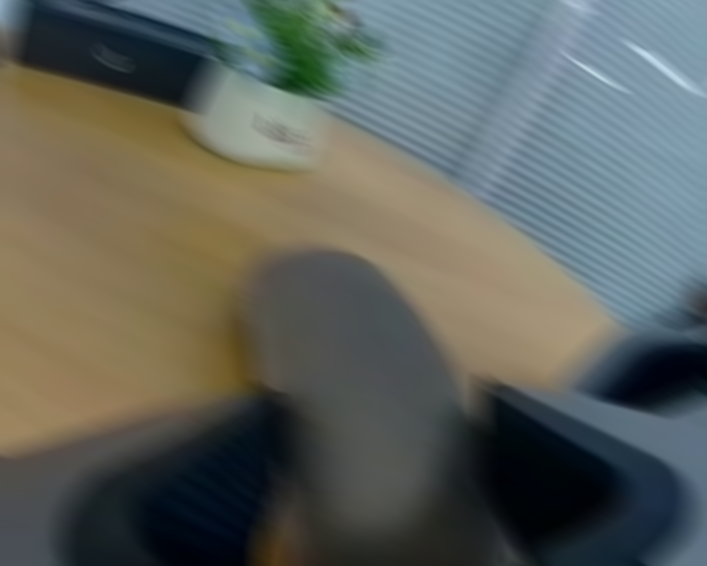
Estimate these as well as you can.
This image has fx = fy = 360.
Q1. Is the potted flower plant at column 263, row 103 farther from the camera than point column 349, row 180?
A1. no

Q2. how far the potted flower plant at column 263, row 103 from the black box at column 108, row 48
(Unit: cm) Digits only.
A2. 20.7

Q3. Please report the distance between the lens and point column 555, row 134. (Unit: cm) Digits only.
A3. 67.2

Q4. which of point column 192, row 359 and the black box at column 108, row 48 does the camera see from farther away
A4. black box at column 108, row 48

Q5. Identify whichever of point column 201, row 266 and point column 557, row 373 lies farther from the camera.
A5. point column 557, row 373

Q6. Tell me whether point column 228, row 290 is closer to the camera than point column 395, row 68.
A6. yes

